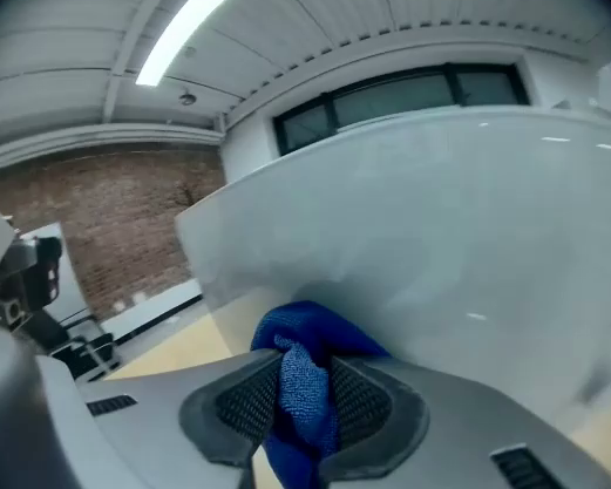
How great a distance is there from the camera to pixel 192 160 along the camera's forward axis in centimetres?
261.5

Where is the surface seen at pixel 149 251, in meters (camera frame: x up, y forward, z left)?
(-0.052, 2.020, 2.175)

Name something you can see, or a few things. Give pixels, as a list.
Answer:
- cloth (305, 400)

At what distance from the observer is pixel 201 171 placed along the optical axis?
273.8 centimetres

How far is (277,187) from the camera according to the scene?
0.389 ft

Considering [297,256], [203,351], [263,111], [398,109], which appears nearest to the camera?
[297,256]

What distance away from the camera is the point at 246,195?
0.440ft

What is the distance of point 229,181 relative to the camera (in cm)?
312.0

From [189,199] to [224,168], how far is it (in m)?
0.96

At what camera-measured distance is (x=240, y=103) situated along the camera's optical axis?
2.44 m

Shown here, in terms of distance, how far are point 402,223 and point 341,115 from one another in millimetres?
2943

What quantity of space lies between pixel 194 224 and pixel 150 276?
9.050ft

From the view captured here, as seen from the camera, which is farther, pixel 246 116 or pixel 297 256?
pixel 246 116

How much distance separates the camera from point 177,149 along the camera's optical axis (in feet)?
7.81

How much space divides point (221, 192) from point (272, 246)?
7.1cm

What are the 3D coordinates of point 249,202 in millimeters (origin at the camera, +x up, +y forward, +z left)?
(33, 135, 44)

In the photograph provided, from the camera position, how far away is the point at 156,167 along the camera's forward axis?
2114 millimetres

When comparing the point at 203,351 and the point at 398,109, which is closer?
the point at 203,351
